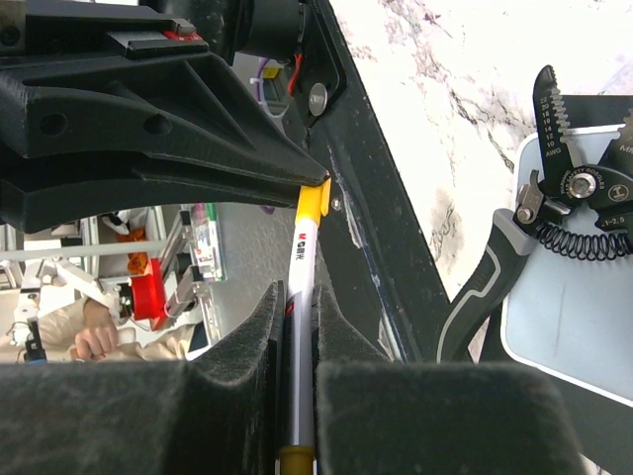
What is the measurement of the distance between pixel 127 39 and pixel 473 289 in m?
0.182

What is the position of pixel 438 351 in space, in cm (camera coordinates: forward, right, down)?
(20.5, 6.3, 5.9)

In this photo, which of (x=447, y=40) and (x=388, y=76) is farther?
(x=388, y=76)

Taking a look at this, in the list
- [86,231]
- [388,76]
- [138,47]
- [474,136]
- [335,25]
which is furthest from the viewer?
[86,231]

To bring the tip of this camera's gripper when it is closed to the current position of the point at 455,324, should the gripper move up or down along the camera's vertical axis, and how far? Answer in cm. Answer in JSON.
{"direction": "down", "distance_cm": 2.3}

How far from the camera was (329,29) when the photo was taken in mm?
354

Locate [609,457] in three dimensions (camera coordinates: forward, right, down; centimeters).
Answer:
(16.8, 12.7, 9.5)

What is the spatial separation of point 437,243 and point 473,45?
0.128 meters

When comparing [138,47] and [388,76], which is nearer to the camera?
[138,47]

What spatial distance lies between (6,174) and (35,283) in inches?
46.08

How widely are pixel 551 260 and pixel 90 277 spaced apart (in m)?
1.145

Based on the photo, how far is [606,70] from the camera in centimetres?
18.0

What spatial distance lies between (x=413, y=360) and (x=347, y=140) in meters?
0.195

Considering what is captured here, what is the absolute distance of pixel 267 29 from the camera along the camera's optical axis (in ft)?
1.150

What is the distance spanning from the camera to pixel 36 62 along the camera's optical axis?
0.379 ft

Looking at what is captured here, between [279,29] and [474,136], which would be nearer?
[474,136]

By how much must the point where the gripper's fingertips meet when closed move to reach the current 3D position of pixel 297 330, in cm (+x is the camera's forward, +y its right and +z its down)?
(-3.4, -0.1, 0.7)

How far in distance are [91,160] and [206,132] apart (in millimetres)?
43

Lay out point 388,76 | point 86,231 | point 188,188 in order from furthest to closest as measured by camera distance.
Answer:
point 86,231 → point 388,76 → point 188,188

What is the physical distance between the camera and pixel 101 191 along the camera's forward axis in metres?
0.144

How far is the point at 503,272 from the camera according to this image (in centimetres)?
17.0

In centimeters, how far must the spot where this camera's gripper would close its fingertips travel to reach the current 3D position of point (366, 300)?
19.7

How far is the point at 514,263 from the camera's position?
6.57 inches

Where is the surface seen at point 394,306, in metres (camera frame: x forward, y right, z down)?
(0.313, 0.060, 0.053)

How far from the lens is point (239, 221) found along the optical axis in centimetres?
56.9

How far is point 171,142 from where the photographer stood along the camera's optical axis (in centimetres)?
14.4

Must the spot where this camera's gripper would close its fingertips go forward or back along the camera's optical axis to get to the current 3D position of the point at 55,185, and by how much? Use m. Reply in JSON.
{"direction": "back", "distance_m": 0.019}
